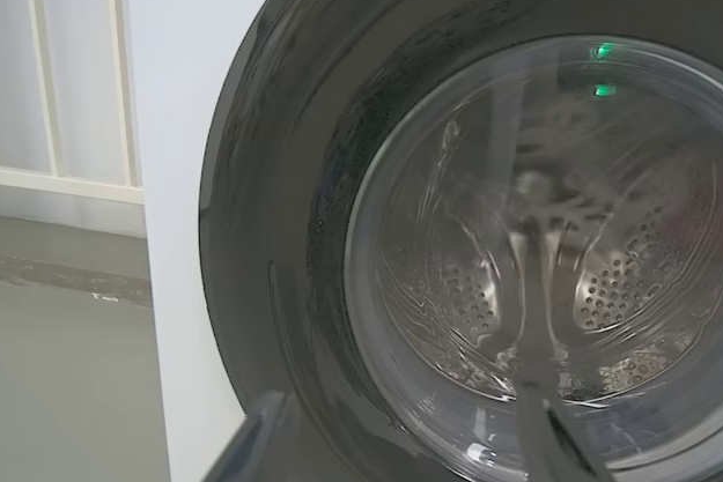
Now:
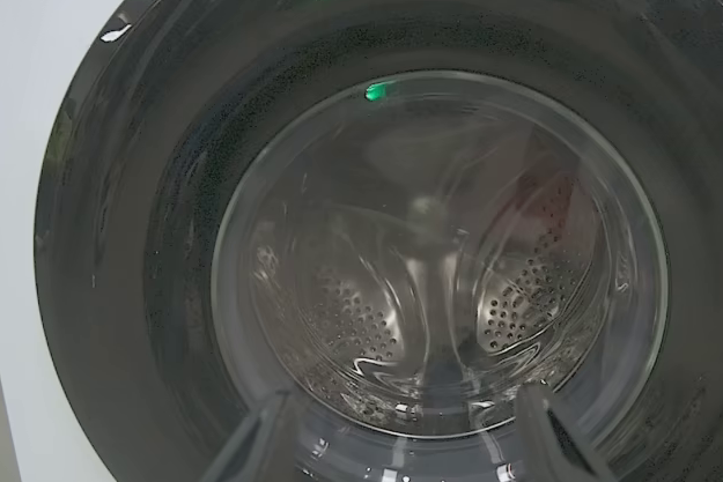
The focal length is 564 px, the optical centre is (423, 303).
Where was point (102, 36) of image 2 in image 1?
[271, 6]
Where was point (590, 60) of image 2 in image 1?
out of view
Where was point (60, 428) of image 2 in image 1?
[201, 367]
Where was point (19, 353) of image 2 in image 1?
[170, 296]
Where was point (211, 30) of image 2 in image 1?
[370, 1]
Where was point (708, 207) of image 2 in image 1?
out of view
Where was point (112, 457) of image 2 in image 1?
[249, 395]
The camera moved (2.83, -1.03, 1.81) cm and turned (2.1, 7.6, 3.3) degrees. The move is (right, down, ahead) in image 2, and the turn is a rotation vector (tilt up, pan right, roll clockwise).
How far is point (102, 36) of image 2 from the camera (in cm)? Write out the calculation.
In image 1: (271, 6)
Lens distortion: too large to triangulate
Depth by eye ≈ 26.5 cm
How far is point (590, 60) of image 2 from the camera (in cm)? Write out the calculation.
In image 1: out of view, so can't triangulate
Depth by eye ≈ 27.7 cm
